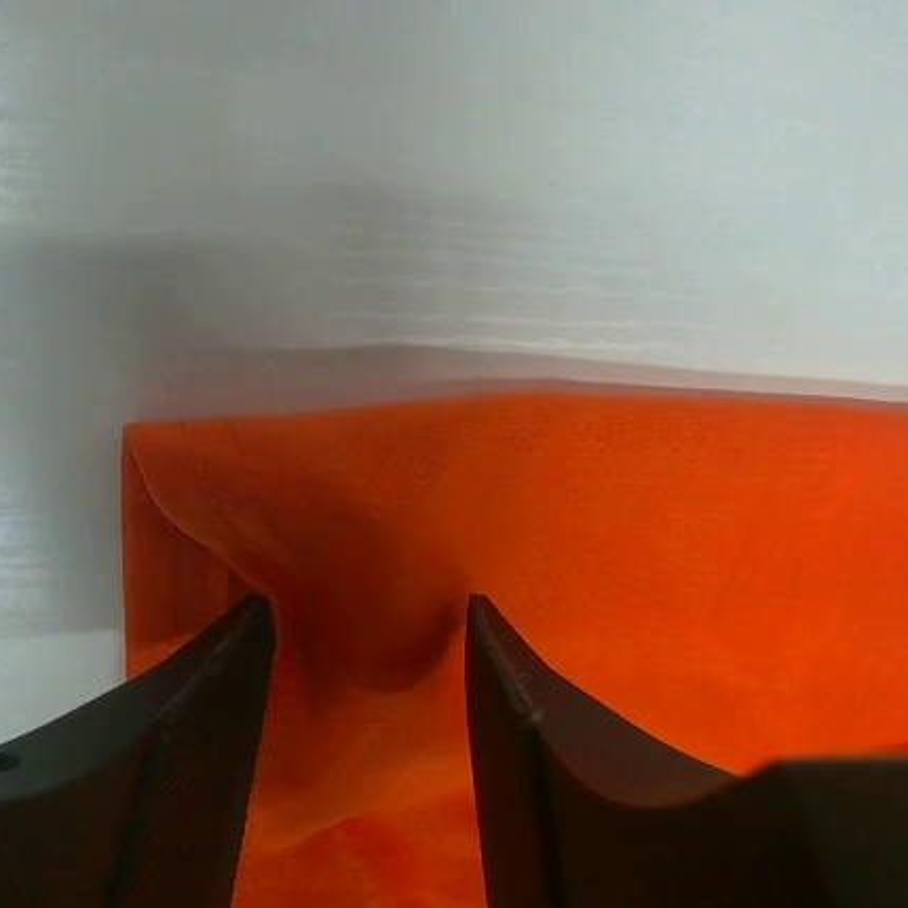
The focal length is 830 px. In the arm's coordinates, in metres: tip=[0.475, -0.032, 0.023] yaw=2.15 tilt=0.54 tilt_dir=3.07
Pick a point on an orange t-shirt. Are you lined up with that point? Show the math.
Orange t-shirt: at (672, 550)
Where the gripper would land: (358, 599)
Offset right in the picture: about 0.067 m
Offset up in the picture: about -0.001 m
Picture right, in the arm's axes = (cos(yaw), sin(yaw)) = (cos(2.15), sin(2.15)) = (-0.547, 0.837)
Picture up, in the arm's axes = (-sin(yaw), cos(yaw)) = (-0.837, -0.547)
Move = offset right * picture right + offset up * picture up = 0.067 * (-0.547, 0.837) + (-0.001) * (-0.837, -0.547) = (-0.036, 0.057) m
Target = tip + move = (0.475, -0.032) + (-0.036, 0.057) = (0.439, 0.025) m
Length of the move = sqrt((-0.036)^2 + 0.057^2) = 0.067 m
Lined up (within 0.02 m)? 0.067 >= 0.02, so no
